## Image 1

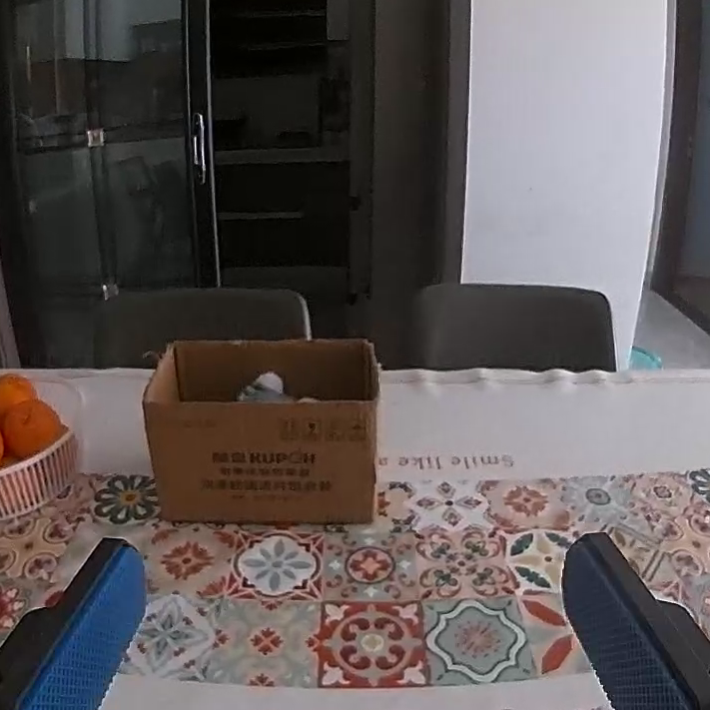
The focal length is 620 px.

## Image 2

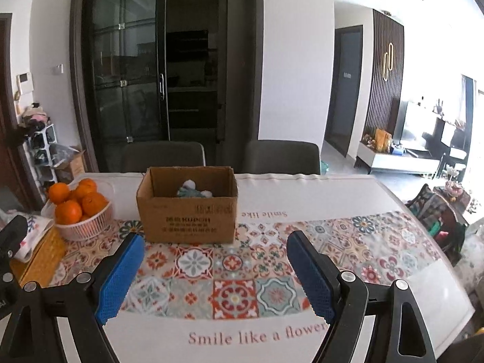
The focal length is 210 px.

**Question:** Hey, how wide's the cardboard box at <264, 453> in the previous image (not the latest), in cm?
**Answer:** ~23.0 centimetres

